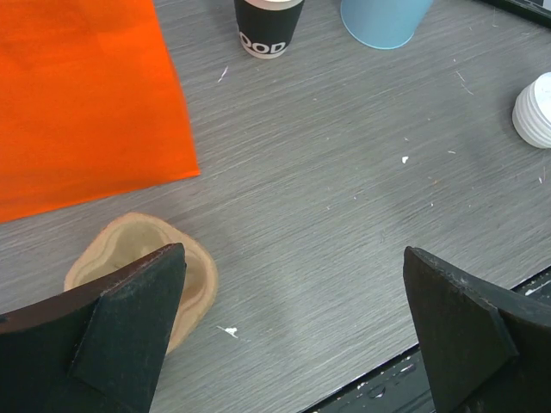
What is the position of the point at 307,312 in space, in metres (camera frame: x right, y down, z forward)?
(0.035, 0.112, 0.389)

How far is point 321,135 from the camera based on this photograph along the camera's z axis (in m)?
0.44

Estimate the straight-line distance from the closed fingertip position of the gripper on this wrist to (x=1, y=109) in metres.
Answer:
0.20

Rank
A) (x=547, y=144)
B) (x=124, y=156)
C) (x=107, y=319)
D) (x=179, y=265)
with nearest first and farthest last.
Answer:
1. (x=107, y=319)
2. (x=179, y=265)
3. (x=124, y=156)
4. (x=547, y=144)

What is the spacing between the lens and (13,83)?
21.1 centimetres

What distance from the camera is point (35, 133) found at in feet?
0.85

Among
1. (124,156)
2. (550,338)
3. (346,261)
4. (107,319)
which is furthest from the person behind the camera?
(346,261)

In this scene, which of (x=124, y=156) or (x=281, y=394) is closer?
(x=124, y=156)

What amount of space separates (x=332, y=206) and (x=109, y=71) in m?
0.27

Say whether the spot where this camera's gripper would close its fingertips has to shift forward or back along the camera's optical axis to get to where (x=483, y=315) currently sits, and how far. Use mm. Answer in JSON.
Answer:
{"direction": "back", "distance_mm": 67}

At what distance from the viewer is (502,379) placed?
0.07 metres

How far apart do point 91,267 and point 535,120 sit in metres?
0.51

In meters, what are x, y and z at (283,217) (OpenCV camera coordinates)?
(0.010, 0.012, 0.412)

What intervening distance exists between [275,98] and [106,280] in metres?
0.38

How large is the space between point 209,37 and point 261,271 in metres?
0.29

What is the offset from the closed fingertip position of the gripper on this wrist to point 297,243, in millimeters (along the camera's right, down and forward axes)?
(17, 21, 257)

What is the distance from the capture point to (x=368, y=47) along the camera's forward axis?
18.87 inches

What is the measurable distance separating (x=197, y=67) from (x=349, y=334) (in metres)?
0.35

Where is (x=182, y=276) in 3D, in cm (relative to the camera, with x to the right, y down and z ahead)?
(-3.7, 2.8, 15.1)

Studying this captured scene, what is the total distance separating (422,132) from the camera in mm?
455

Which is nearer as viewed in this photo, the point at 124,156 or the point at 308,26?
the point at 124,156

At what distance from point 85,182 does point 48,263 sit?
97 mm

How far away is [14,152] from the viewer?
273 mm

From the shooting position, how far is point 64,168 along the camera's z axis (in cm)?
31.4

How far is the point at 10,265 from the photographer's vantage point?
0.38 metres

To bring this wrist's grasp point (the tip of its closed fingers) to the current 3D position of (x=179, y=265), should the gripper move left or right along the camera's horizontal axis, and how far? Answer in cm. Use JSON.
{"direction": "left", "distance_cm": 4.4}

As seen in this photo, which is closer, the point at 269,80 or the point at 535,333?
the point at 535,333
